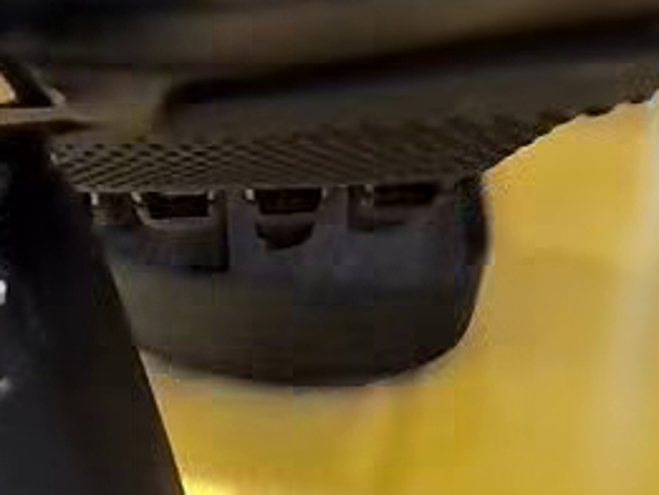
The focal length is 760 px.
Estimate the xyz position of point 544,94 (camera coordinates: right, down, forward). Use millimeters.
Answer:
(16, -11, 64)

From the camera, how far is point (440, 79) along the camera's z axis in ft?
0.20

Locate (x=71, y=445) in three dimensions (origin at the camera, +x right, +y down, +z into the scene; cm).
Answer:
(-2.2, 1.7, 6.1)

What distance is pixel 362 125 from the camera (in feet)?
0.23

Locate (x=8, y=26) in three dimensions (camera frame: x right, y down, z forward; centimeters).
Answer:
(-2.2, -1.5, 5.2)

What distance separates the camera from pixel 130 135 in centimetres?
6.5

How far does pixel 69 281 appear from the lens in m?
0.06

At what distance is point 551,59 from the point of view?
60 mm

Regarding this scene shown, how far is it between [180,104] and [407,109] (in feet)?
0.06

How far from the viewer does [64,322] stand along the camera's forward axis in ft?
0.20

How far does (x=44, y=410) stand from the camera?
0.06m

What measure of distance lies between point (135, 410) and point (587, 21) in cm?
4.6

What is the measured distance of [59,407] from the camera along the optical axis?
6.0 centimetres

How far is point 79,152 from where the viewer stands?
0.07 meters

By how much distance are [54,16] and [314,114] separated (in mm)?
21
